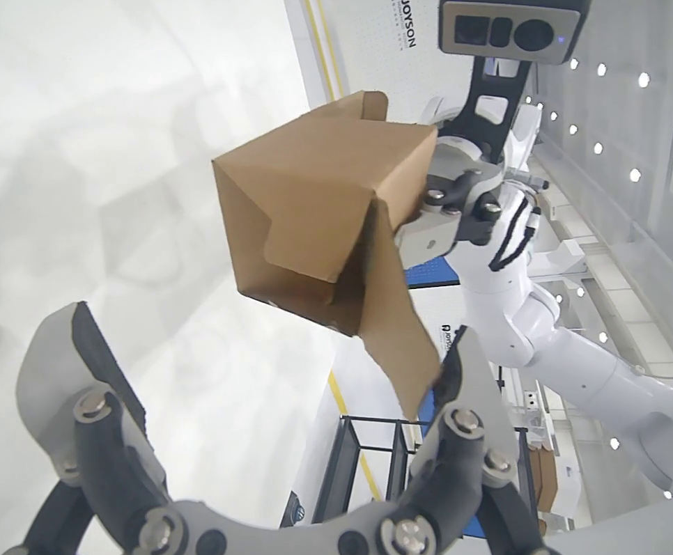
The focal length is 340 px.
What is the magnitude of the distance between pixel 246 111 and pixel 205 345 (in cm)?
26.4

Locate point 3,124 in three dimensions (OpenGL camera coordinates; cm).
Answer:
(-16.4, 7.9, -14.4)

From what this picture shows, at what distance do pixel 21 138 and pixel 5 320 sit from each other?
0.095 m

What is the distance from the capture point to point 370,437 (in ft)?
8.276

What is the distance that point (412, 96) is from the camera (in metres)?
2.688

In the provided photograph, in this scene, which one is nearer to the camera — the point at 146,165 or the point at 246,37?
the point at 146,165

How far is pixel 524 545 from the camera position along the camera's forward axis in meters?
0.067

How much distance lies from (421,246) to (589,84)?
7.080 meters

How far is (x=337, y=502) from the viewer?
6.254ft

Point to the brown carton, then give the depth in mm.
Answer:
[313,204], 135 mm

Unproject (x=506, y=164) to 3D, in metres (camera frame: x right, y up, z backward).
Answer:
(0.126, 0.083, -0.273)

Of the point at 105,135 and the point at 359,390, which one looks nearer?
the point at 105,135

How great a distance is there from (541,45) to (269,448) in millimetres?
403

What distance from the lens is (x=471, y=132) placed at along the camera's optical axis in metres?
0.262

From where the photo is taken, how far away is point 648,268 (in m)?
4.802

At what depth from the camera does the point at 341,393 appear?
7.796 feet

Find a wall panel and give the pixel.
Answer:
[403,12]

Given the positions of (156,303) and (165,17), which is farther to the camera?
(165,17)

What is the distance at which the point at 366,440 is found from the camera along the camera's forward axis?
247.4 cm
